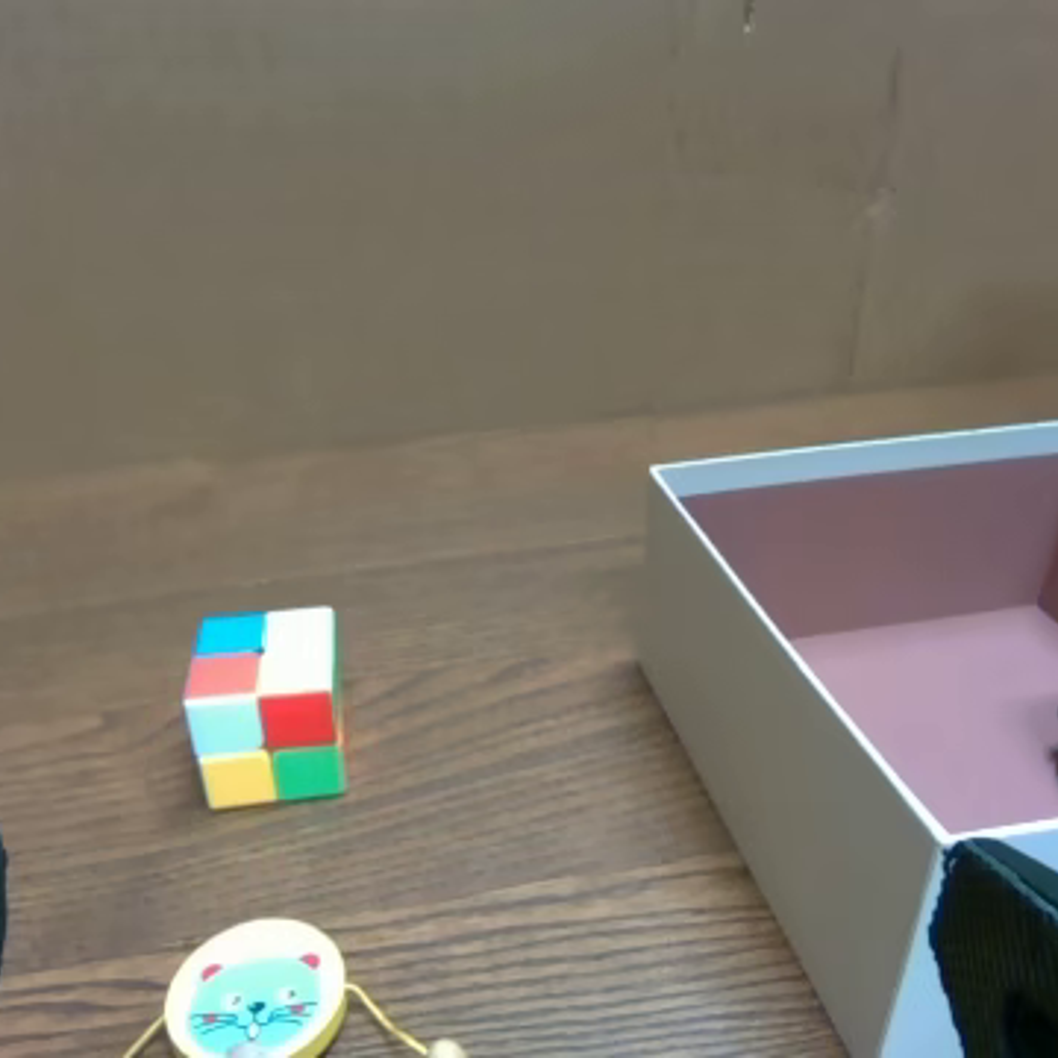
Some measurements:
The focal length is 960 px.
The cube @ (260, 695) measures 50 millimeters across.
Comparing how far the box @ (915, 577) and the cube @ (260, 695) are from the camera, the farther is the box.
